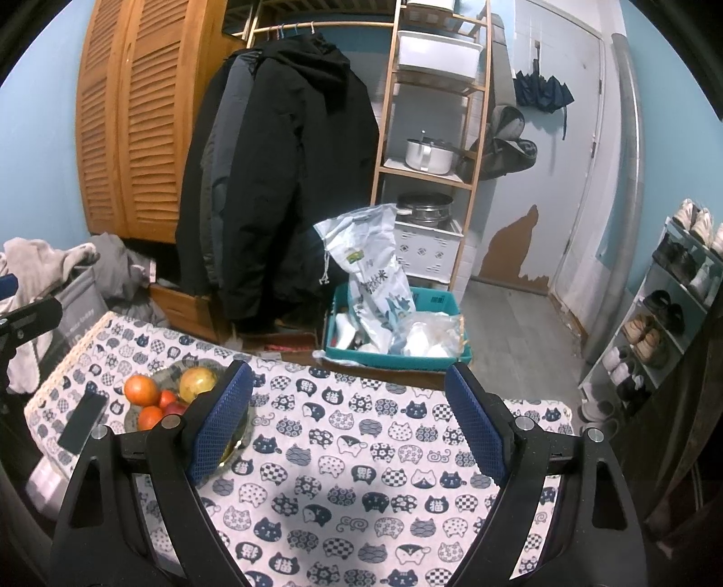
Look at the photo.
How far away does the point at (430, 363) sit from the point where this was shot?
~610 mm
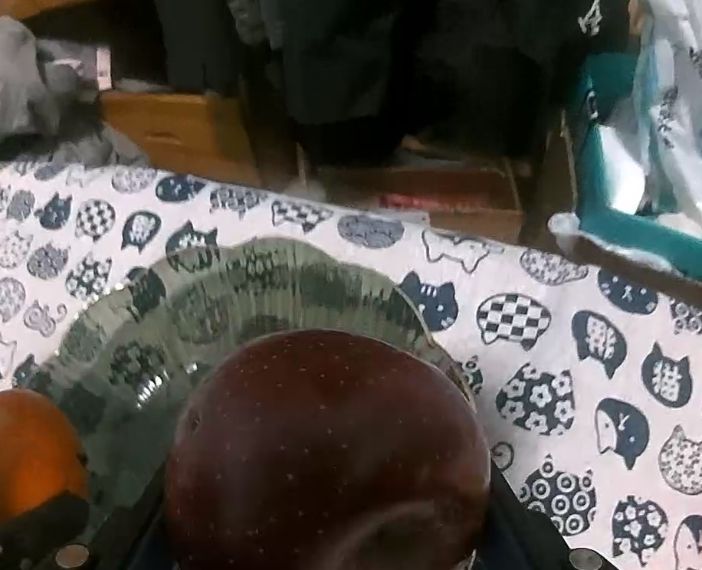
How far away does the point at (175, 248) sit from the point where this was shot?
~303 mm
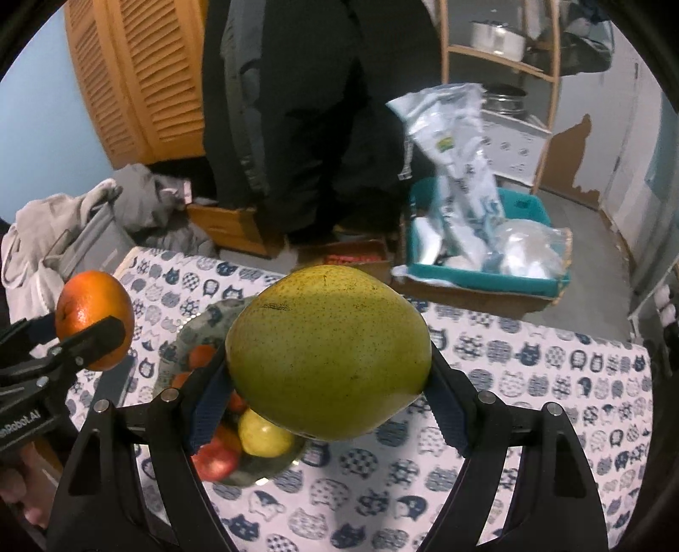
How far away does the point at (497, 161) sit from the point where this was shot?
~508 mm
